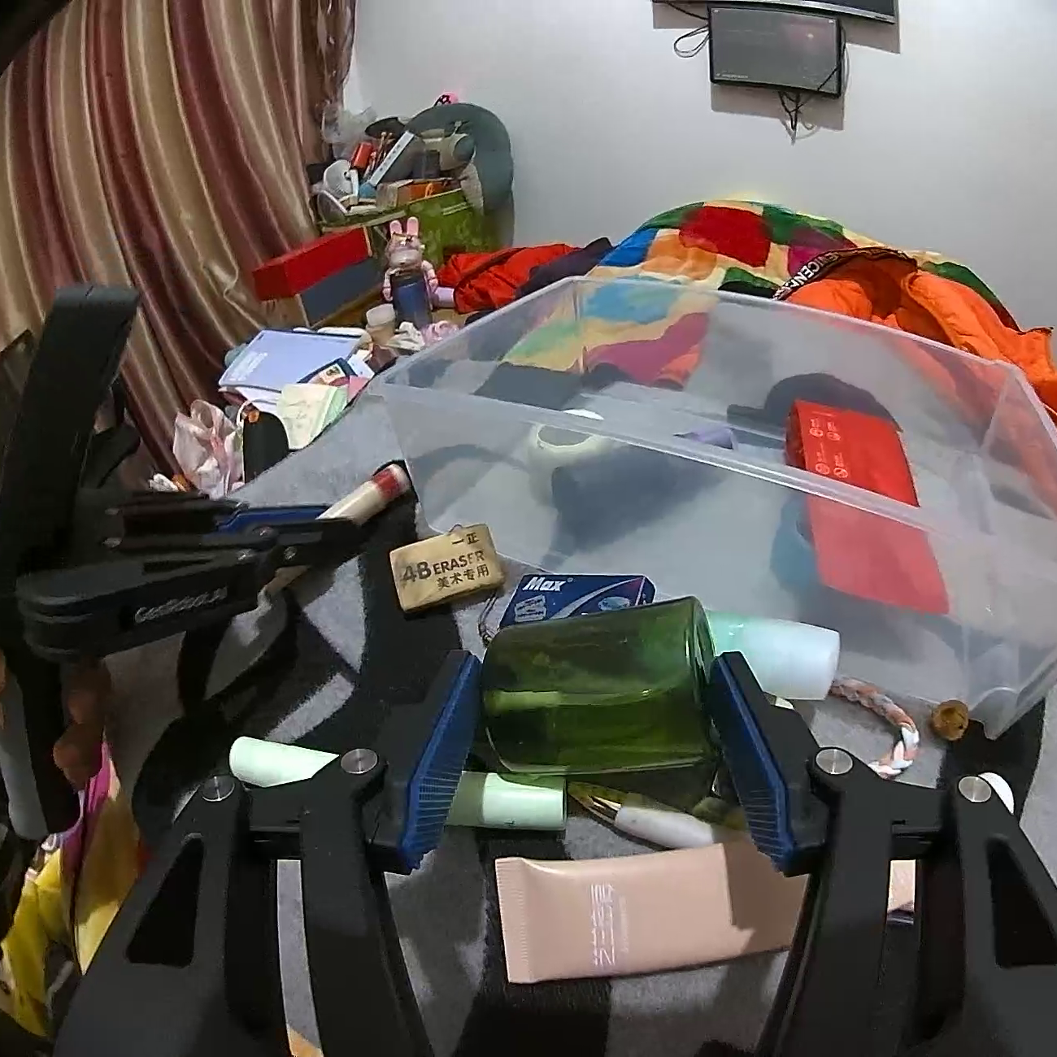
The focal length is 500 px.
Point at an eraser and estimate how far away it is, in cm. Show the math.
Location: (446, 569)
Opposite edges: (394, 582), (496, 552)
Size in pixels = √((496 - 394)² + (582 - 552)²) = 106 px
Physical size ≈ 4.0 cm
Depth = focal length × physical size / size in pixels = 500 × 4.0 / 106 = 18.9 cm
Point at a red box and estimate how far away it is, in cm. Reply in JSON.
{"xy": [854, 463], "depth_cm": 19.3}
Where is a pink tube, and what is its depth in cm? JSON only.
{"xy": [642, 910], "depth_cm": 8.7}
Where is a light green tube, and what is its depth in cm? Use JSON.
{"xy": [779, 654], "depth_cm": 12.8}
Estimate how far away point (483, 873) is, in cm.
11.1
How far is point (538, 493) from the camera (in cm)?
16.4
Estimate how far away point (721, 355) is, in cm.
25.5
